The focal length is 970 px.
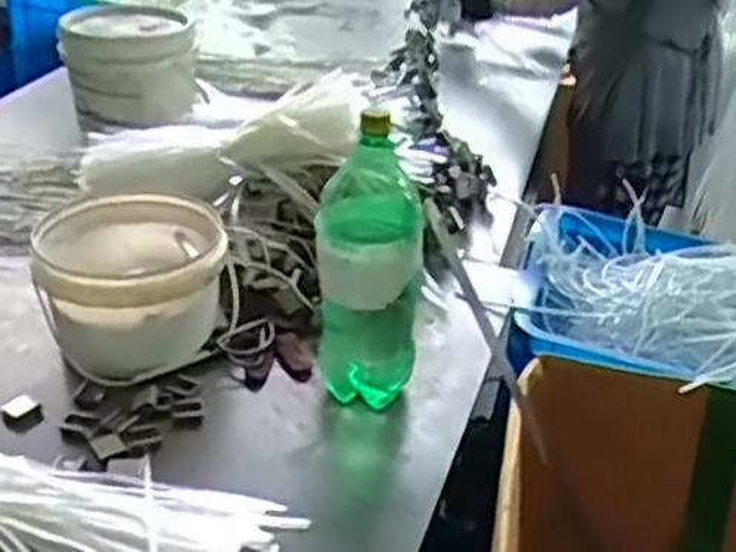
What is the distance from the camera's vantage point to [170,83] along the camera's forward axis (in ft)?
5.549

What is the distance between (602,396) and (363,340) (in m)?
0.300

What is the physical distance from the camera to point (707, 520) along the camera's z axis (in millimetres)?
1165

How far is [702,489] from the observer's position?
1142mm

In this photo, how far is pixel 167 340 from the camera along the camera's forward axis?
1.096m

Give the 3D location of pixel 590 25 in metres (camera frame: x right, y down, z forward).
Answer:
(0.617, -0.693, 2.659)

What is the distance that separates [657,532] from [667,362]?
0.716ft

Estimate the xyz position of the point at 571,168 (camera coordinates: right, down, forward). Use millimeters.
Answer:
(566, -298, 2671)

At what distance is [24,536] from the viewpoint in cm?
87.8

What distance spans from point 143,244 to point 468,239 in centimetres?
55.9

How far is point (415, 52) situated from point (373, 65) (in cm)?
10.7

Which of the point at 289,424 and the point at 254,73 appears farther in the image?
the point at 254,73

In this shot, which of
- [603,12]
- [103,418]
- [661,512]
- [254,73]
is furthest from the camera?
[603,12]

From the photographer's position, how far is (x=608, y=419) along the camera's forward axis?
1.136 meters

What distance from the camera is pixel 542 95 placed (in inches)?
110.21

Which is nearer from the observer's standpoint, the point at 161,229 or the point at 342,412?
the point at 342,412

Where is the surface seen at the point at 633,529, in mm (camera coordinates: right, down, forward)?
(330, 315, 1192)

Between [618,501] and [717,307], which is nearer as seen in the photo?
[618,501]

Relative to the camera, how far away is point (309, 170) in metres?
1.391

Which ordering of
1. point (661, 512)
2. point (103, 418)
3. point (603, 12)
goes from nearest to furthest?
point (103, 418)
point (661, 512)
point (603, 12)

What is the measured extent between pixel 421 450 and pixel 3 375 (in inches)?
18.93

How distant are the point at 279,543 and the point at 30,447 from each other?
31.1 cm

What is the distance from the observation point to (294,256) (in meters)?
1.295
